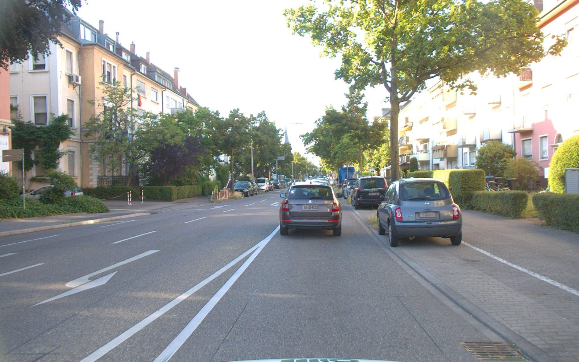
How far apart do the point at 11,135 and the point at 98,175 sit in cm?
934

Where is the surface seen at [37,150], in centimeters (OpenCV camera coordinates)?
(-1872, -193, 3555)

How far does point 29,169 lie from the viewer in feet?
117

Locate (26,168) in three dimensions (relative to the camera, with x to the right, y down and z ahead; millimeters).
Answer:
(-19391, -680, 35213)

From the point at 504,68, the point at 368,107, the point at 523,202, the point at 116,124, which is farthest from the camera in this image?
the point at 116,124

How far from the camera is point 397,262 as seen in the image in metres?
9.35

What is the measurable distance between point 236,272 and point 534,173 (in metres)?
26.9

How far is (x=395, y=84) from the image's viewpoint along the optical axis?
55.6 feet

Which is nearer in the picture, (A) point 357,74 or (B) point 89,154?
(A) point 357,74

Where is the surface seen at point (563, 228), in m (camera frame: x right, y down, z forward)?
(7.41, 1.33, 13.40)

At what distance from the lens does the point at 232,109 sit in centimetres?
4476

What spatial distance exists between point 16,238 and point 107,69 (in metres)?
28.6

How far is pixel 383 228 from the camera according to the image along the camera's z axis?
13.7 meters

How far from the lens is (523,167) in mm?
29993

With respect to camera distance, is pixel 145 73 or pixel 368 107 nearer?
pixel 368 107

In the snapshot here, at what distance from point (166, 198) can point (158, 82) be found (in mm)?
20356

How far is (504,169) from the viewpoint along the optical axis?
31.1 meters

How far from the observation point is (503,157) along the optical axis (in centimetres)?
3158

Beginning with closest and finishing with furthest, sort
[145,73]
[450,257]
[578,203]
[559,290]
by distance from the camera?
[559,290]
[450,257]
[578,203]
[145,73]

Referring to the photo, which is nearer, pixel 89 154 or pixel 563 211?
pixel 563 211

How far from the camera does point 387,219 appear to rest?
11880 mm

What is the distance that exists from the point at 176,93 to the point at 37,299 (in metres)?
62.8

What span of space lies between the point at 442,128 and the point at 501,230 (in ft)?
128
